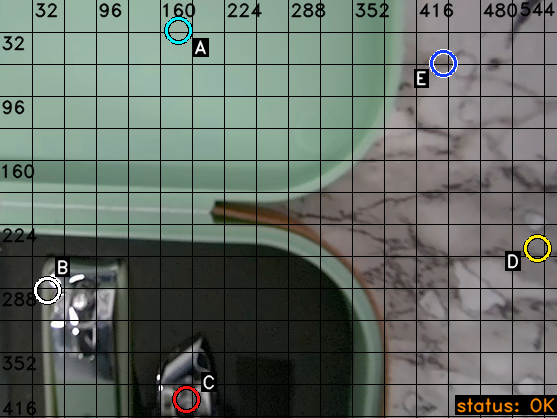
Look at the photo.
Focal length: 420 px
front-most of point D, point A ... Point A.
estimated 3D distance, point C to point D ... 8.3 cm.
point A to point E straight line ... 5.7 cm.
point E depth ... 9.8 cm.
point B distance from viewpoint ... 8.1 cm.
